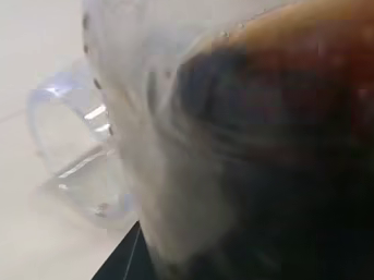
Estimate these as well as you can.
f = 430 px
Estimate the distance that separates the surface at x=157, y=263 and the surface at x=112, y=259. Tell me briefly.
0.3 in or so.
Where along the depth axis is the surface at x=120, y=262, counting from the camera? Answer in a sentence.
I'd say 2.9 in.
